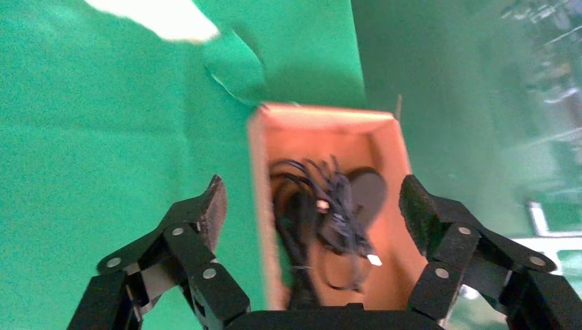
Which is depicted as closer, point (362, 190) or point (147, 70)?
point (147, 70)

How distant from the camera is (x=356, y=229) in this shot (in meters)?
0.36

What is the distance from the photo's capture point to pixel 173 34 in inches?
12.93

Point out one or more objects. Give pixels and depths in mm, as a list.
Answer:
- mouse (367, 192): 379 mm

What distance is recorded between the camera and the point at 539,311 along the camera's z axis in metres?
0.08

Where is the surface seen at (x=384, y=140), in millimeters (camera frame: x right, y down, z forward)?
(120, -36, 393)

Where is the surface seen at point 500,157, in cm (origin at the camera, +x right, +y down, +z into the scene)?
(135.2, -6.9, 193.2)

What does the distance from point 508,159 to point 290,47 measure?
2.12 metres

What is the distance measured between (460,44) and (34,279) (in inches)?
96.42

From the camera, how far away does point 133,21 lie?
310mm

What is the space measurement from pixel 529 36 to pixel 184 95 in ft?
8.83

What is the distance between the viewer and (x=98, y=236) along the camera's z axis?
0.25 m

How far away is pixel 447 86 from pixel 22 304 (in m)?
2.12

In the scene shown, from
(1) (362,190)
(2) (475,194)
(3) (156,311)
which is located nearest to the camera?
(3) (156,311)

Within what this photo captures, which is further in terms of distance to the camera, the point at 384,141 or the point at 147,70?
the point at 384,141

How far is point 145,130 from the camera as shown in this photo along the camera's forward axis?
0.29 meters

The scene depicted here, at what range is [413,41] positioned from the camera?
6.010 feet

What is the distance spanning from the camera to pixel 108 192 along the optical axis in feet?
0.85
